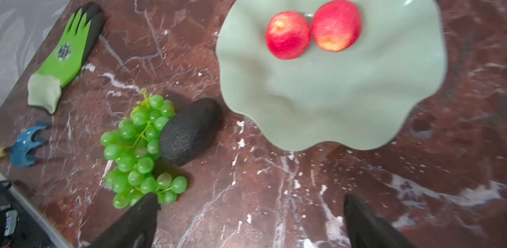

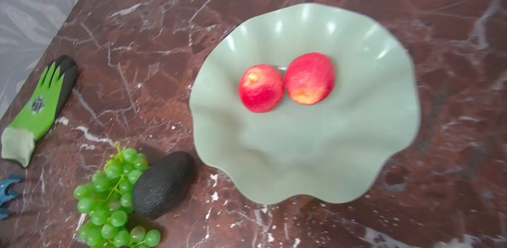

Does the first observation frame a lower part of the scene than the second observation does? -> yes
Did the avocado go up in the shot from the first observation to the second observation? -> no
